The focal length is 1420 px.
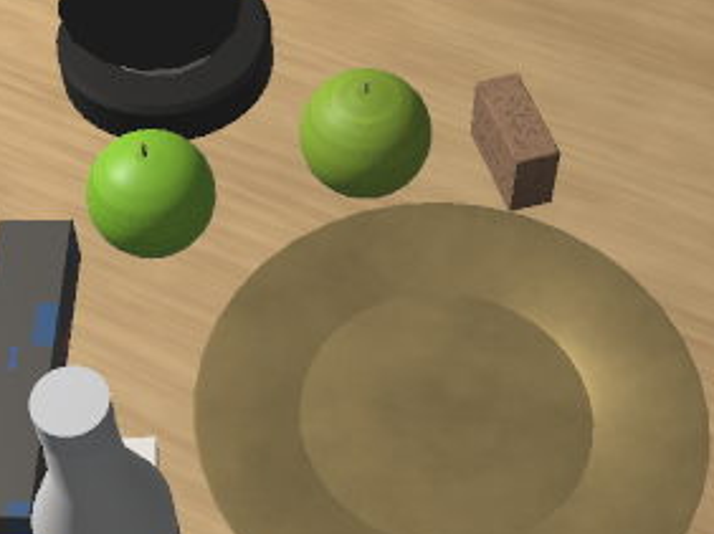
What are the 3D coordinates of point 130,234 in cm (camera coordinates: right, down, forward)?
(-12.7, -1.8, 79.4)

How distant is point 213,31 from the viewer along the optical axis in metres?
0.826

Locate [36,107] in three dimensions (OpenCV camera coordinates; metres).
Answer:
(-0.207, -0.104, 0.907)

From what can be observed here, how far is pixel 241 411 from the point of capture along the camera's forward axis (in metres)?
0.766

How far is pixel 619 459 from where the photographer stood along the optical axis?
29.85 inches

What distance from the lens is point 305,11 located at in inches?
37.74

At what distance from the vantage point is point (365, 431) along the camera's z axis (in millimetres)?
770

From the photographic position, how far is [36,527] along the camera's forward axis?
582mm

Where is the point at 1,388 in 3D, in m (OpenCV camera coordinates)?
(-0.188, 0.065, 0.743)

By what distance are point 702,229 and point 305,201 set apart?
231 millimetres

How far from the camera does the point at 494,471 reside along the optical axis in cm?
75.7

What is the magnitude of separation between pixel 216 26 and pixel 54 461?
36.4 centimetres

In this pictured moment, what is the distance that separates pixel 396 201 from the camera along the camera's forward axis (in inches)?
34.06

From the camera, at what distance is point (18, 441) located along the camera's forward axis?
72.5 centimetres

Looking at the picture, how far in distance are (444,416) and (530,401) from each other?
0.047 metres
